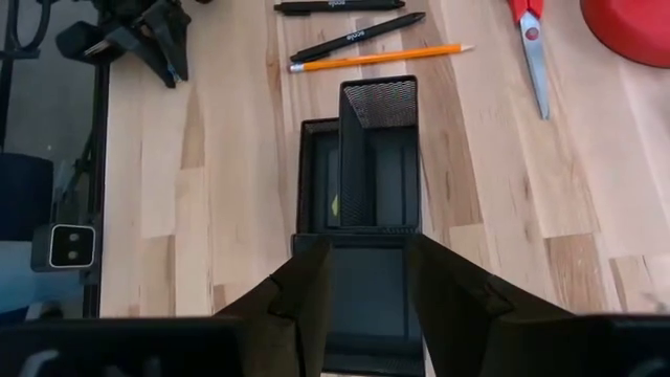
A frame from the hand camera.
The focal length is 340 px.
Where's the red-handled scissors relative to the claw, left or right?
right

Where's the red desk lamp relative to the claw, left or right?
right

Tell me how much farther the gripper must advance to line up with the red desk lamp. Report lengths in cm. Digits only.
21

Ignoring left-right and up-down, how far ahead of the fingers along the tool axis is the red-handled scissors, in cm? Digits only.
25

